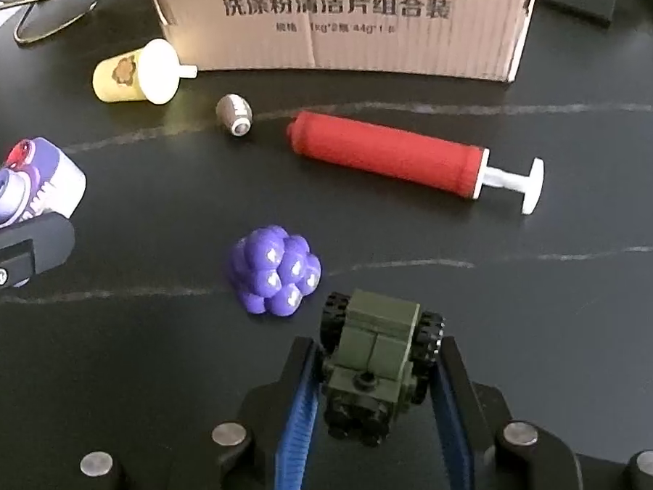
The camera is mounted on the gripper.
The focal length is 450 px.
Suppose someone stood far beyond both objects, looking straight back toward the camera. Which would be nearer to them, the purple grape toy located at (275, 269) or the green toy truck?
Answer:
the purple grape toy
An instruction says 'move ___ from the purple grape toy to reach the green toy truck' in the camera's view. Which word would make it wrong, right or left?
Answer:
left
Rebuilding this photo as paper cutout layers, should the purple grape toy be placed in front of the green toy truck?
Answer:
no
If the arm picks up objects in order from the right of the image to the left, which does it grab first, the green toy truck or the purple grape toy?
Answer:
the green toy truck
